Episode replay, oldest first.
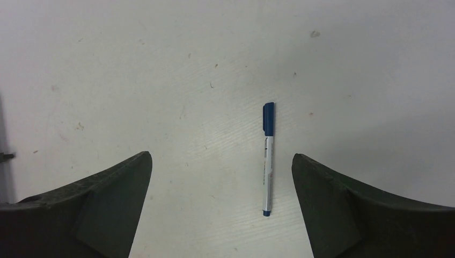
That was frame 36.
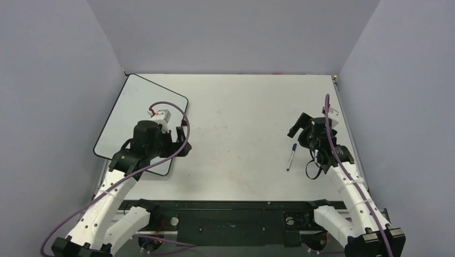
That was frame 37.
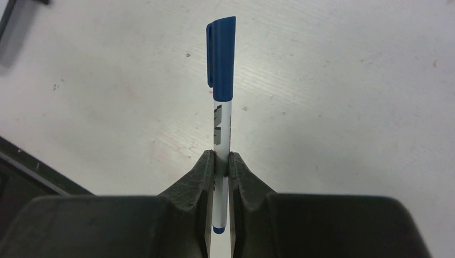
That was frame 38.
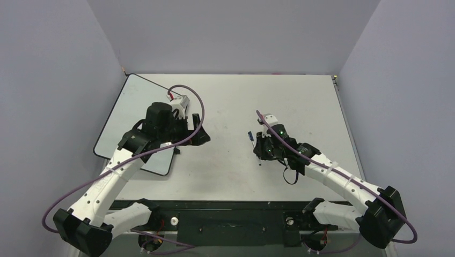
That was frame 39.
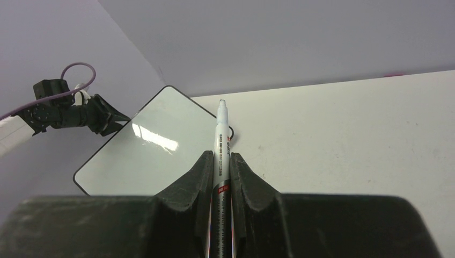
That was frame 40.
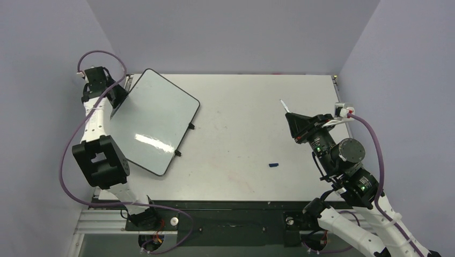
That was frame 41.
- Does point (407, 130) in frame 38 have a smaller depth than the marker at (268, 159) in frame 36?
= yep
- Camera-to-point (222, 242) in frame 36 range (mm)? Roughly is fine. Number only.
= 319
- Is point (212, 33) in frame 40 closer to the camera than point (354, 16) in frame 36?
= nope
